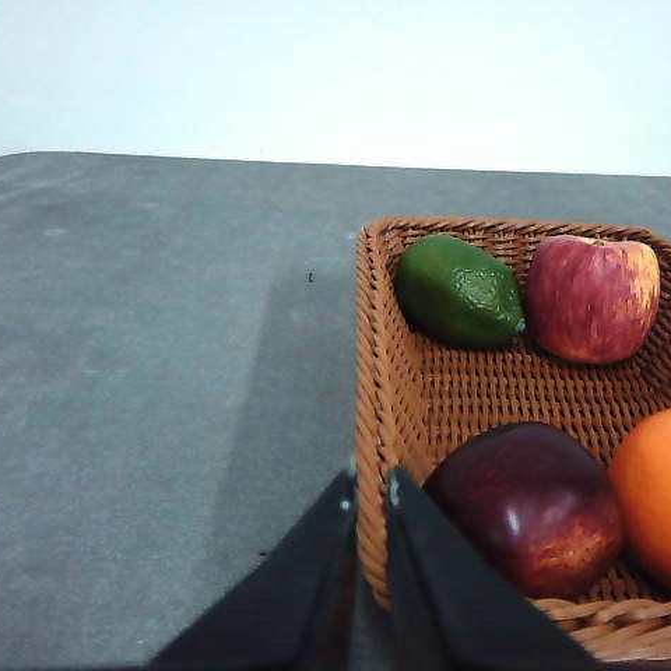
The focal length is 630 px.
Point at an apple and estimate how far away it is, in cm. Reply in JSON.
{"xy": [592, 290], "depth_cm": 33.1}
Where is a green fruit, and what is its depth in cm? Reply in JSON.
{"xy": [459, 294], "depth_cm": 35.2}
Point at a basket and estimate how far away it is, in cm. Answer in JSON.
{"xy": [427, 394], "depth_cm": 33.8}
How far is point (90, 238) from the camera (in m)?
0.511
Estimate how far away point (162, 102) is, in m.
0.674
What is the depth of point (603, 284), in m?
0.330
